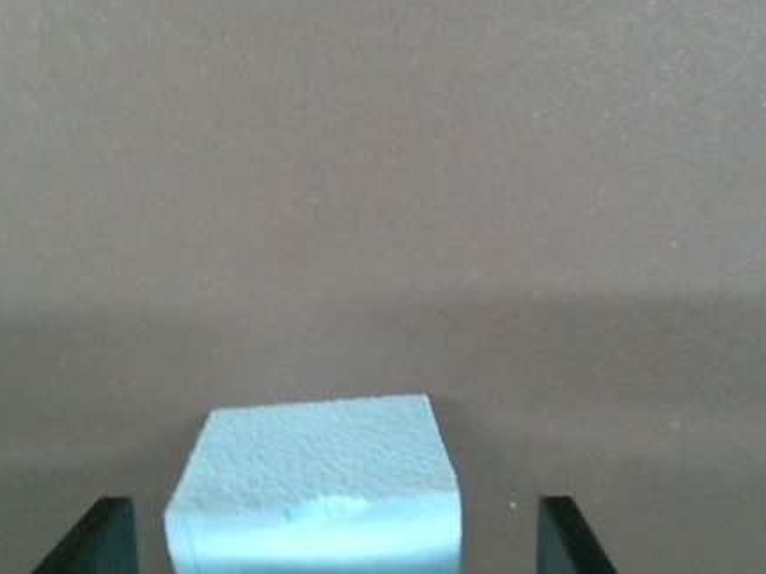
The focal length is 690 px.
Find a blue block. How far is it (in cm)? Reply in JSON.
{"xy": [314, 514], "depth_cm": 13.1}
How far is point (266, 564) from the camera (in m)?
0.130
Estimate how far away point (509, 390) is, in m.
0.189
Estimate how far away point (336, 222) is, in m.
0.177
